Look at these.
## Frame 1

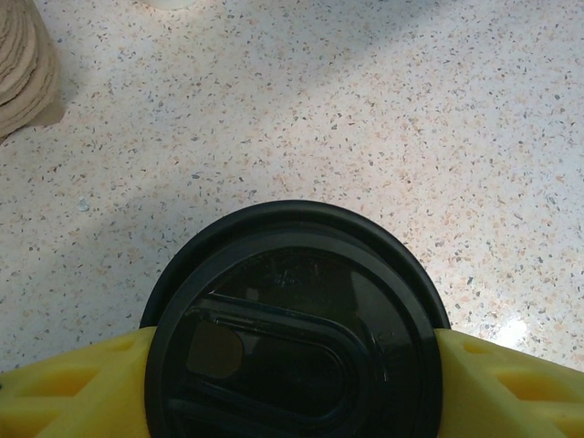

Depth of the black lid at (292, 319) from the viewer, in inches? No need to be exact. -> 3 inches
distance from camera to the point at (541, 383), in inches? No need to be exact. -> 3 inches
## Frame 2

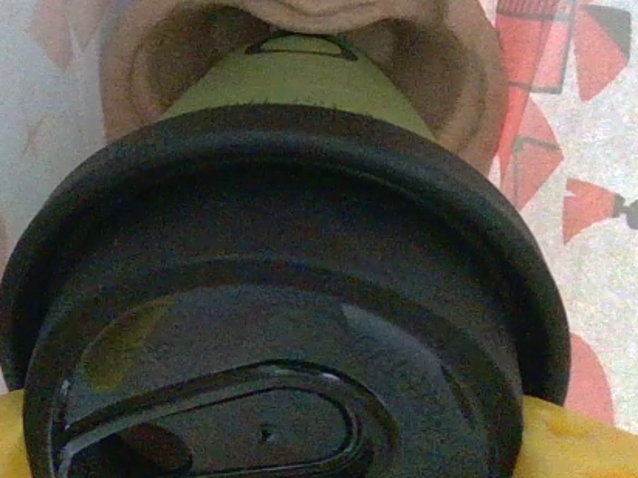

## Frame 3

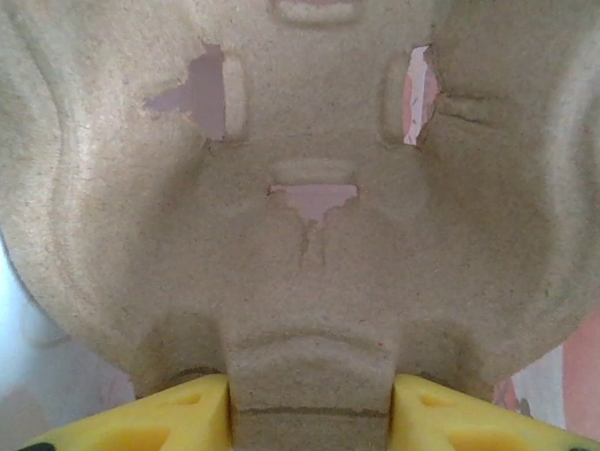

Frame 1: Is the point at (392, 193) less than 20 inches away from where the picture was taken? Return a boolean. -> True
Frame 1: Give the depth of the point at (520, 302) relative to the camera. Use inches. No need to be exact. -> 8 inches
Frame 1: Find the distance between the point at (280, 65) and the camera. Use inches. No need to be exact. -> 10 inches
